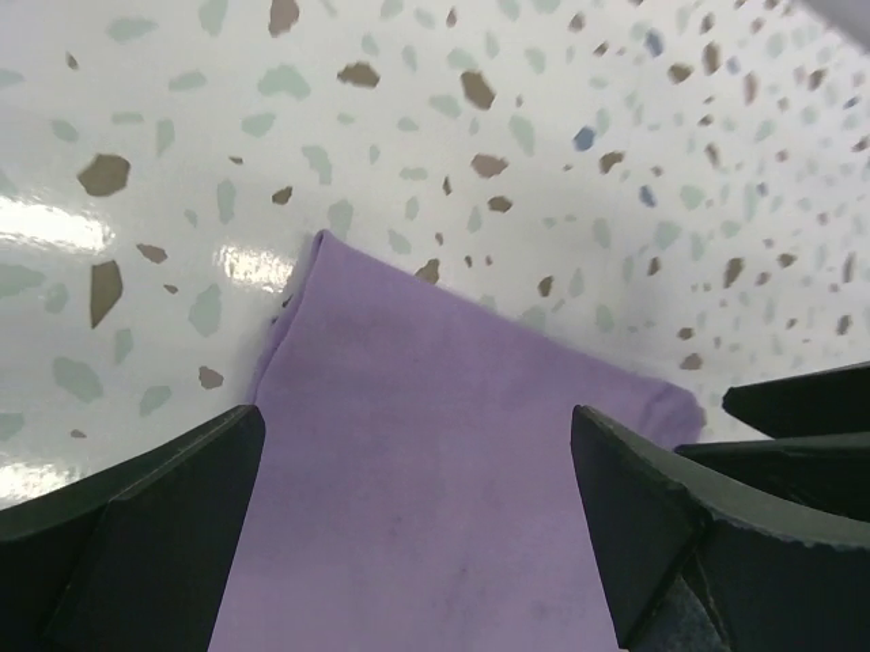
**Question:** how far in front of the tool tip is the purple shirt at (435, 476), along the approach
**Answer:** I'd say 3.7 cm.

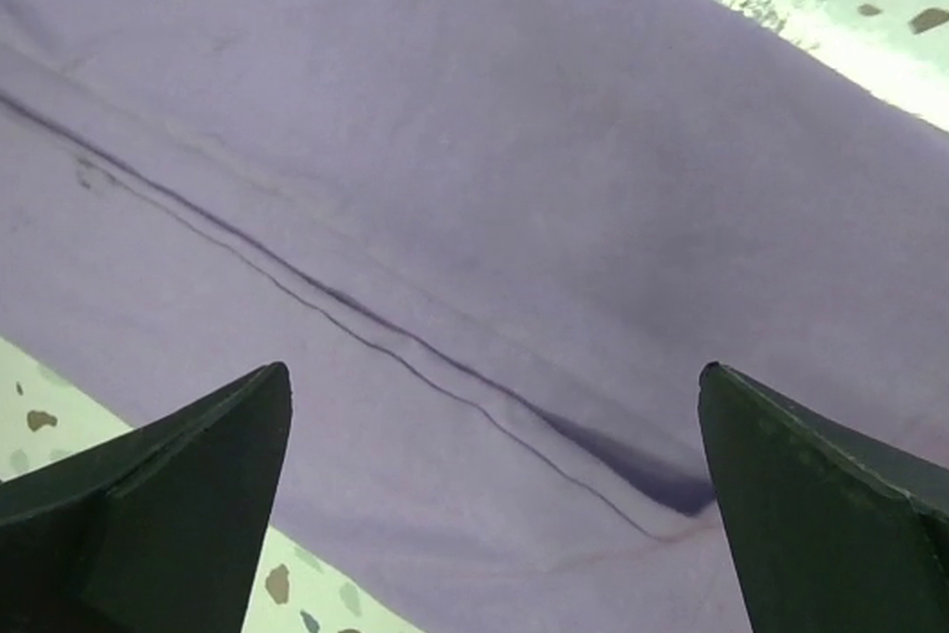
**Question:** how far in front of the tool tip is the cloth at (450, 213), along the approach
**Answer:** I'd say 8.8 cm.

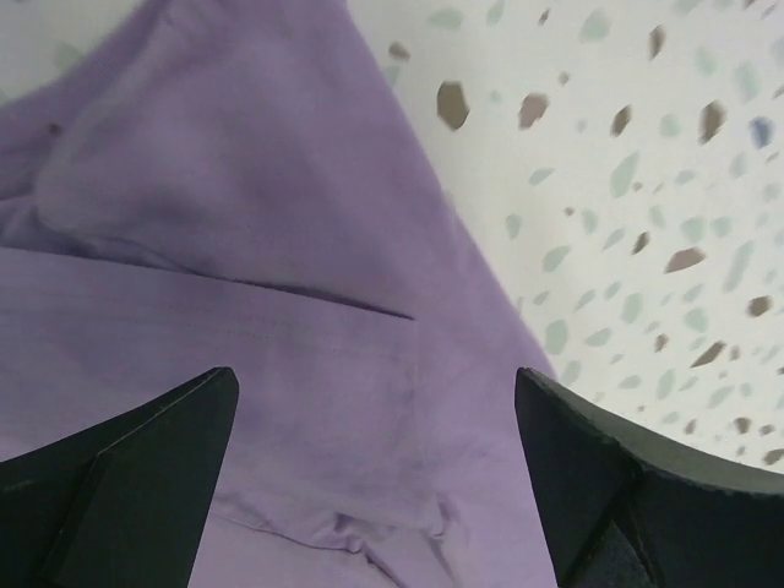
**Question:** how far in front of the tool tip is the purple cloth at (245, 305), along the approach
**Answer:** I'd say 4.3 cm.

